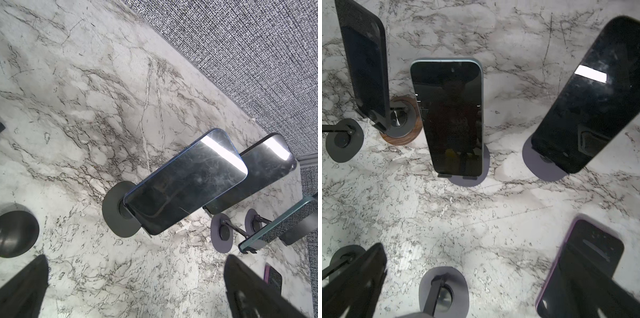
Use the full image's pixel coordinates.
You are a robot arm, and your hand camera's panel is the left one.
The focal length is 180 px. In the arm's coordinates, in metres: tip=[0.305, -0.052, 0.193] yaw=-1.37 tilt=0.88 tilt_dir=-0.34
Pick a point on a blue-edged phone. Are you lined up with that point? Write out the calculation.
Blue-edged phone: pixel (184, 184)
Going straight down, the gripper lands at: (64, 231)
Error right in the picture ≈ 0.107 m
Error up in the picture ≈ 0.054 m
Picture right, in the arm's axes = (cos(yaw), sin(yaw)) = (cos(-1.37), sin(-1.37)) = (0.199, -0.980)
Picture up, in the arm's axes = (-sin(yaw), cos(yaw)) = (0.980, 0.199)
Move = error right × picture right + error up × picture up = 0.107 × (0.199, -0.980) + 0.054 × (0.980, 0.199) = (0.074, -0.094) m
New position = tip + move = (0.305, -0.052) + (0.074, -0.094) = (0.379, -0.146) m
Distance to move = √(0.074² + (-0.094)²) = 0.120 m
Lined up (within 0.02 m)? 0.120 ≥ 0.02, so no
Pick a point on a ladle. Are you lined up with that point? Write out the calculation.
Ladle: pixel (13, 233)
Going straight down, the gripper lands at: (64, 231)
Error right in the picture ≈ -0.058 m
Error up in the picture ≈ 0.004 m
Picture right, in the arm's axes = (cos(yaw), sin(yaw)) = (cos(-1.37), sin(-1.37)) = (0.199, -0.980)
Picture up, in the arm's axes = (-sin(yaw), cos(yaw)) = (0.980, 0.199)
Move = error right × picture right + error up × picture up = -0.058 × (0.199, -0.980) + 0.004 × (0.980, 0.199) = (-0.008, 0.058) m
New position = tip + move = (0.305, -0.052) + (-0.008, 0.058) = (0.297, 0.006) m
Distance to move = √((-0.008)² + 0.058²) = 0.059 m
Lined up (within 0.02 m)? 0.059 ≥ 0.02, so no
